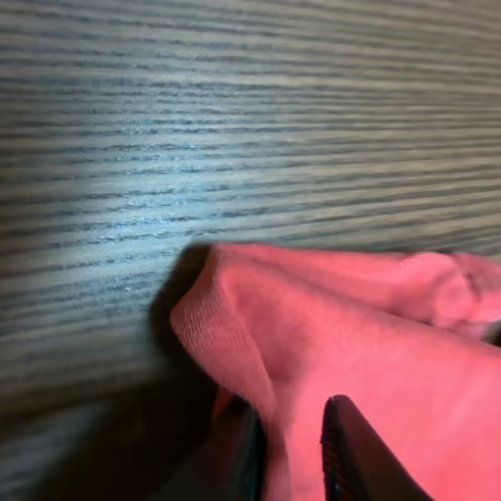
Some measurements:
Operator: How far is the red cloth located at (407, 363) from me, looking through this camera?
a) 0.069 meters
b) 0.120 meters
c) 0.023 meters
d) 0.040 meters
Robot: b
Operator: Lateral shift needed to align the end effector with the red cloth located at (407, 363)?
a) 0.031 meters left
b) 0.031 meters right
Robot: b
